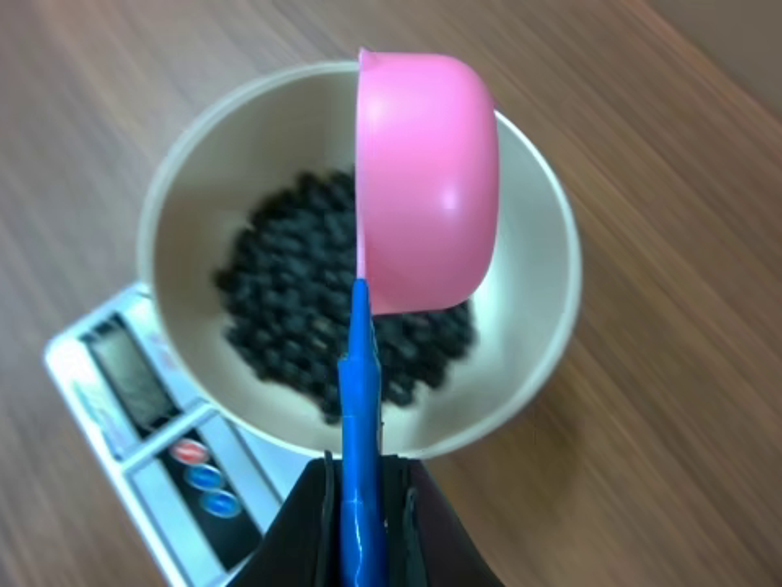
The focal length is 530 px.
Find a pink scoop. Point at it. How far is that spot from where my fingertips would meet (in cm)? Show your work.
Where the fingertips would meet: at (369, 486), depth ≈ 9.5 cm
Pink scoop: at (426, 144), depth ≈ 12.4 cm
Ahead = object depth − fingertip depth = 12.4 − 9.5 = 2.9 cm
Right of the fingertips ≈ 1.3 cm
Down from the fingertips ≈ -7.0 cm
Straight-line distance = √(ahead² + right² + down²) = √(2.9² + 1.3² + (-7.0)²) = 7.7 cm
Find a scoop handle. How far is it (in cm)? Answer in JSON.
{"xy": [364, 537], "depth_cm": 7.4}
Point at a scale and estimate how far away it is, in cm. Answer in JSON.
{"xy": [201, 478], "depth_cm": 24.9}
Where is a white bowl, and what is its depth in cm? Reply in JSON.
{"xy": [276, 131], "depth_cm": 24.4}
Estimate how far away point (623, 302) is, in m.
0.314
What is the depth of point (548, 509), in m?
0.272
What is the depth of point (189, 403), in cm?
25.9
